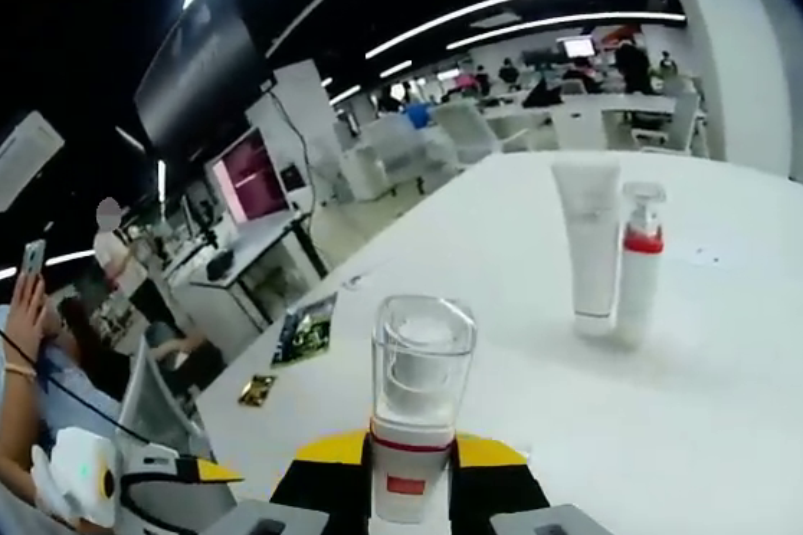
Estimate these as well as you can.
Suppose the white tube was accidentally set down in the tall bottle at (419, 401)'s spot. To return it, should it go left or right in this view?
Answer: Right
Which of the white tube or the tall bottle at (419, 401) would a right-to-left scan of the image pass over second?
Answer: The tall bottle
Suppose both were swapped for identical balls at the same spots. Which ball would appear larger, the tall bottle at (419, 401) or the white tube?
Answer: The tall bottle
Moving straight from the camera at a steady speed, which of the white tube or the tall bottle at (419, 401) would be reached sooner?
Answer: The tall bottle
If you spun the picture half a turn, which of the tall bottle at (419, 401) or the white tube would sit higher in the frame?
Answer: The tall bottle
Which direction, left or right, would you tug the red-collared pump bottle at (636, 263) to get it farther from the middle of the image?
Answer: Right
